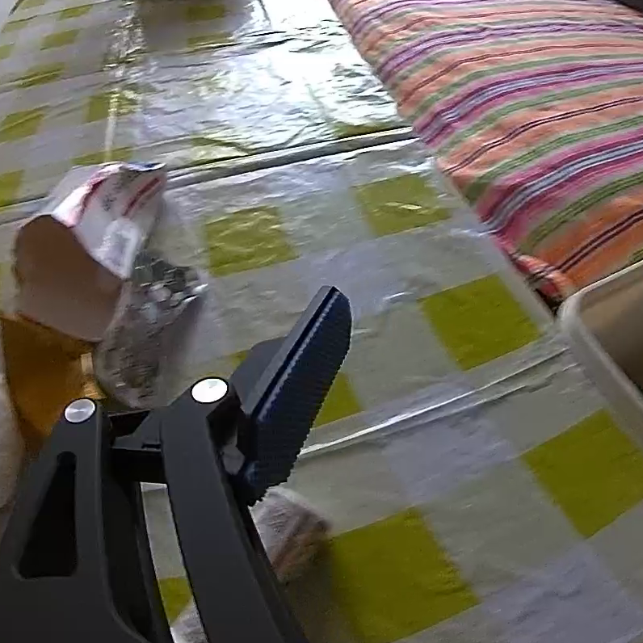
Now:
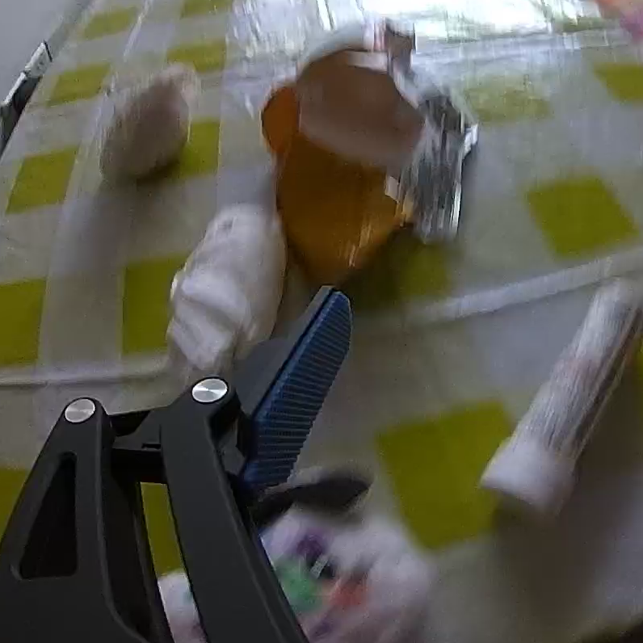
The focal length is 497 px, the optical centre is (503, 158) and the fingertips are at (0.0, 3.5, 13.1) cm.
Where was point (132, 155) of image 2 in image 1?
out of view
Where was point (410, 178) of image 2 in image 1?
[102, 355]
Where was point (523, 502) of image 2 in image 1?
out of view
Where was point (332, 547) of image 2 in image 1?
out of view
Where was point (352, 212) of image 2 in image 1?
[58, 386]
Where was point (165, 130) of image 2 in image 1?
out of view
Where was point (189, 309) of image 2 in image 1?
out of view
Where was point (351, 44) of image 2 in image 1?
[51, 211]
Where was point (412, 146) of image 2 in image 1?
[109, 319]
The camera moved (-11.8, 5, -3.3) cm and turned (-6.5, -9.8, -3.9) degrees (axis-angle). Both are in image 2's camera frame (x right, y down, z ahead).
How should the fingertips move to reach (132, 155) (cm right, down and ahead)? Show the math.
In image 1: out of view, so can't triangulate
Depth by eye ~ 22.4 cm
Right of the camera ~ -21.0 cm
Down from the camera ~ -0.2 cm
Offset = (right, down, depth) - fingertips = (-21.0, -0.2, 22.4) - (0.0, 3.5, 13.1) = (-21.0, -3.7, 9.3) cm
Between the fingers? no
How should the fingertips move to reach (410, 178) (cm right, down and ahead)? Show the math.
In image 1: (102, 355)
Lens distortion: too large to triangulate
Depth by eye ~ 24.7 cm
Right of the camera = (x - centre x) * depth / focal length = (410 - 503) * 24.7 / 497 = -4.6 cm
Down from the camera = (y - centre y) * depth / focal length = (178 - 158) * 24.7 / 497 = 1.0 cm
Offset = (right, down, depth) - fingertips = (-4.6, 1.0, 24.7) - (0.0, 3.5, 13.1) = (-4.6, -2.5, 11.6) cm
Between the fingers? no
